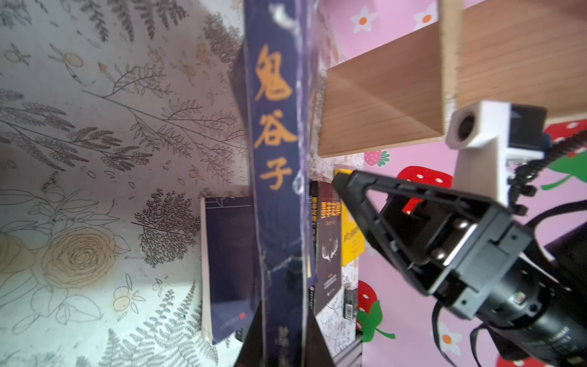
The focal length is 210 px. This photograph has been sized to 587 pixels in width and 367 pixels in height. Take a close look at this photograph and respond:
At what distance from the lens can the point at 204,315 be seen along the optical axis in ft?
0.64

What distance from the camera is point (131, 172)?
0.537 ft

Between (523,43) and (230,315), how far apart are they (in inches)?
19.00

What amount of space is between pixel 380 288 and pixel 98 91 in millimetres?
670

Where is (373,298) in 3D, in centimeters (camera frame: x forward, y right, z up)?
(58.5, 24.9, -28.7)

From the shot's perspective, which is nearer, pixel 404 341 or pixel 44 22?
pixel 44 22

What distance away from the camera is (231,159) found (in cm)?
24.1

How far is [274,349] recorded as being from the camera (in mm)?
61

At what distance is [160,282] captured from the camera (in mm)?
177

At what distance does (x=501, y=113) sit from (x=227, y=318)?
26.9cm

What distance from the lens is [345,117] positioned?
40.2cm

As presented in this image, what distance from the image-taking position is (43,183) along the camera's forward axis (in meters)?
0.13

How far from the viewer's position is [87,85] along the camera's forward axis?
146 millimetres

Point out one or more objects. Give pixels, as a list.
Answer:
- blue portrait book (279, 158)

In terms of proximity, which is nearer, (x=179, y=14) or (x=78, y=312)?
(x=78, y=312)

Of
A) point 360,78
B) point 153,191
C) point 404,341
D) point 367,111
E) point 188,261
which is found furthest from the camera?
point 404,341

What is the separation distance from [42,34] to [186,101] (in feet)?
0.30

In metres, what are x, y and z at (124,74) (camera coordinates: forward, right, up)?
(0.163, -0.128, 0.086)
